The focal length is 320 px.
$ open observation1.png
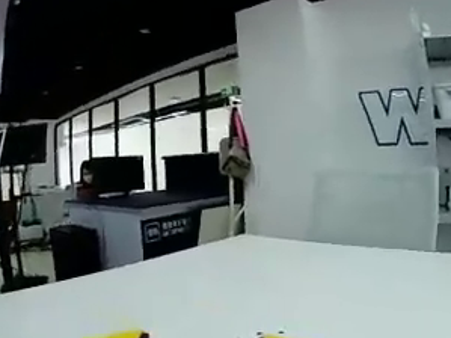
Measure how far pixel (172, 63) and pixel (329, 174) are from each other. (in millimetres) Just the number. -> 3499
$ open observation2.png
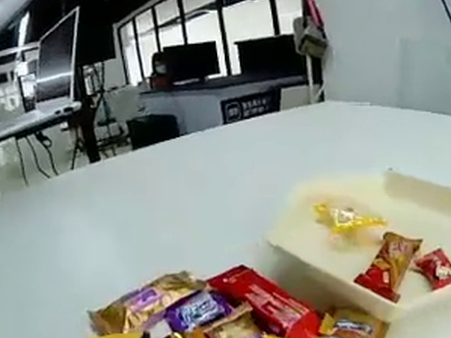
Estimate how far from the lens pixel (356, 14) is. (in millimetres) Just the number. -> 2092
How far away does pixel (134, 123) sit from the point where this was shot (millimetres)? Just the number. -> 2635
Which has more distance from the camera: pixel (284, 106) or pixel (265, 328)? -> pixel (284, 106)
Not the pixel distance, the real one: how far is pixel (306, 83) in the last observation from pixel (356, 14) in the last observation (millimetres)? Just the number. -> 734
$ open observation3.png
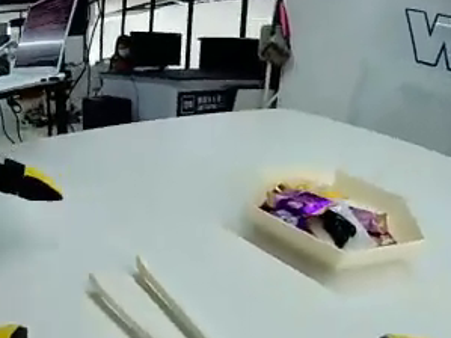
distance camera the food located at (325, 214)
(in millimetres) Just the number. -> 303
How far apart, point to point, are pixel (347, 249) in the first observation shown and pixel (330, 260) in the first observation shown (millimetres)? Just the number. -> 126
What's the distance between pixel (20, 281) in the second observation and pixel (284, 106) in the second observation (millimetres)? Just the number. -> 2288
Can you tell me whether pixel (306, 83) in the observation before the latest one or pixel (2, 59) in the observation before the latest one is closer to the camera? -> pixel (306, 83) in the observation before the latest one
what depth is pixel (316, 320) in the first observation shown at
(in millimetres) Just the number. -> 463
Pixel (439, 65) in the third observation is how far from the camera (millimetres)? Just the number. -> 1960
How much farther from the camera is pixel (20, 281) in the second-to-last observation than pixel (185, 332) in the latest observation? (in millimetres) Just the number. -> 57
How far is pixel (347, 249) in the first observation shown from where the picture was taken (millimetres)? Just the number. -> 883
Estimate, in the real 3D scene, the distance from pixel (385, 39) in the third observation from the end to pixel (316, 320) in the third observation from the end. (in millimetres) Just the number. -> 2480
